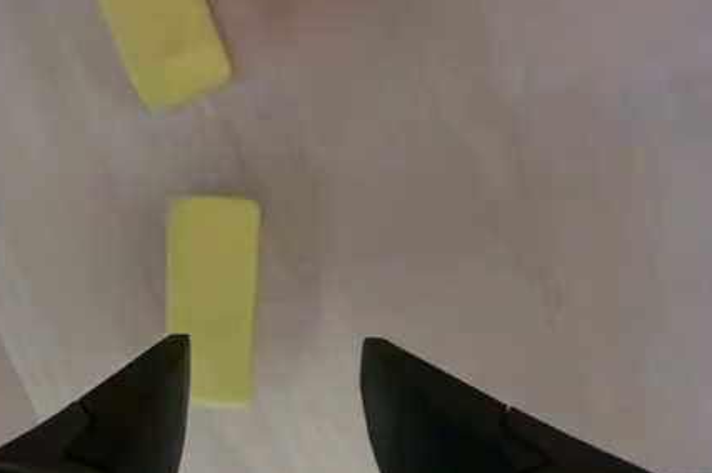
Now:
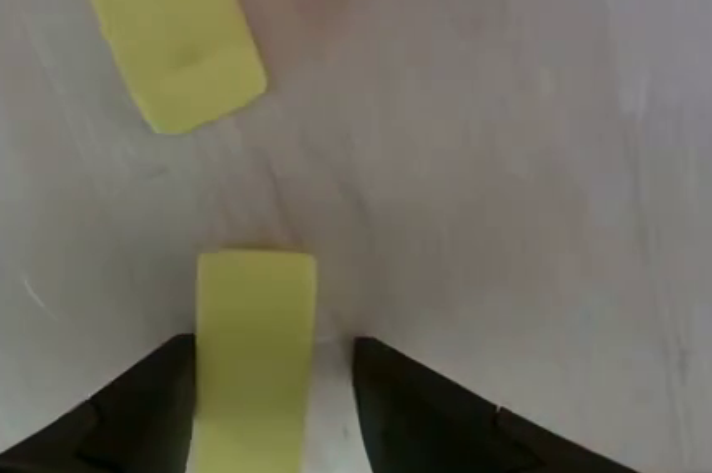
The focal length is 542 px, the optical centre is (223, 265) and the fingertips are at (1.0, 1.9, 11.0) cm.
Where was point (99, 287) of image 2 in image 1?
[97, 225]
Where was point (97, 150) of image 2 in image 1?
[102, 118]
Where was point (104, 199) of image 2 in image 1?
[105, 156]
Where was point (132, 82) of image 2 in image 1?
[129, 64]
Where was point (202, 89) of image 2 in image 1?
[183, 74]
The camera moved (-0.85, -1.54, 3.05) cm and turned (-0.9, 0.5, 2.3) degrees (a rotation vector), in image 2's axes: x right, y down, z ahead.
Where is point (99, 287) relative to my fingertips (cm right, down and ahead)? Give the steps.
In image 1: (97, 225)
Lens distortion: small
With the camera's turn undone = (97, 225) rotated by (0.9, -0.5, -2.3) degrees = (90, 222)
Shift in y = 222 - 287 = -65 px
Pixels from centre = 222 - 265 = -43 px
Depth = (focal length * move down - pixels from centre * move ahead) / shift = (542 * (-1.54) - (-43) * 3.05) / (-65) = (-834.68 - (-131.15)) / (-65) = -703.53 / (-65) = 10.8 cm
Right of the camera = (x - centre x) * depth / focal length = (99 - 223) * 10.8 / 542 = -2.5 cm
Down from the camera = (y - centre y) * depth / focal length = (287 - 265) * 10.8 / 542 = 0.4 cm
From the fingertips = (right, down, depth) - fingertips = (-2.5, 0.4, 10.8) - (1.0, 1.9, 11.0) = (-3.5, -1.5, -0.2) cm
Between the fingers? maybe
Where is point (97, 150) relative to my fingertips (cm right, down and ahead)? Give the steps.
In image 1: (102, 118)
Lens distortion: small
With the camera's turn undone = (102, 118) rotated by (0.9, -0.5, -2.3) degrees = (90, 114)
Shift in y = 114 - 150 = -36 px
Pixels from centre = 114 - 265 = -151 px
Depth = (focal length * move down - pixels from centre * move ahead) / shift = (542 * (-1.54) - (-151) * 3.05) / (-36) = (-834.68 - (-460.55)) / (-36) = -374.13 / (-36) = 10.4 cm
Right of the camera = (x - centre x) * depth / focal length = (97 - 223) * 10.4 / 542 = -2.4 cm
Down from the camera = (y - centre y) * depth / focal length = (150 - 265) * 10.4 / 542 = -2.2 cm
From the fingertips = (right, down, depth) - fingertips = (-2.4, -2.2, 10.4) - (1.0, 1.9, 11.0) = (-3.4, -4.1, -0.6) cm
Between the fingers? no
